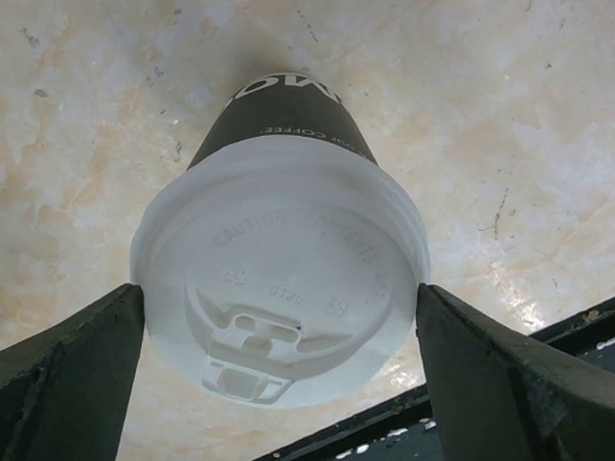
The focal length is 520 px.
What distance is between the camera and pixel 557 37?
0.752 feet

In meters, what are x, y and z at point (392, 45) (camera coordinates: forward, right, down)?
(0.229, 0.037, -0.081)

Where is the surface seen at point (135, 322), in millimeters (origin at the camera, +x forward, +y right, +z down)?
(136, -47, 25)

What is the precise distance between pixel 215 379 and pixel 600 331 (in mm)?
278

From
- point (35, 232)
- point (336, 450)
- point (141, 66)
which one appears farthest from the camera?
point (336, 450)

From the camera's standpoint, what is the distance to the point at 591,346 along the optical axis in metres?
0.341

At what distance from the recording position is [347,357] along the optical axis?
0.158 m

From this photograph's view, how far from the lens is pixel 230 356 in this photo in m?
0.154

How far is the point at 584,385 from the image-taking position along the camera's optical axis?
79 mm

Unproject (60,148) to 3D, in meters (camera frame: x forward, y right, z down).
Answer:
(0.252, -0.125, -0.041)

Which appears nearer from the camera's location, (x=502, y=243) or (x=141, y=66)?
(x=141, y=66)

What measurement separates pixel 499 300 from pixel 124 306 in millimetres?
250

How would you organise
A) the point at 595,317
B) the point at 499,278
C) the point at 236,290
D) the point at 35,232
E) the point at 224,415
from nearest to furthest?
the point at 236,290, the point at 35,232, the point at 499,278, the point at 595,317, the point at 224,415

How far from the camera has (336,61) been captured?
23.2cm

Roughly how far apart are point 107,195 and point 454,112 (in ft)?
0.594

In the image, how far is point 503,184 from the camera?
0.271 metres

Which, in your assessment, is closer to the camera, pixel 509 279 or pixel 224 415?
pixel 509 279

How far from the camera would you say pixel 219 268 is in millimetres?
139

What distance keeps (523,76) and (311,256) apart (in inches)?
6.31

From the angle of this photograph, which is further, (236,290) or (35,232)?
(35,232)

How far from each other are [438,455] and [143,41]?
0.361 metres

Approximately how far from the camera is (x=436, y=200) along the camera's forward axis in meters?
0.275

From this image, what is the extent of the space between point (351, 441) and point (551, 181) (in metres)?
0.246
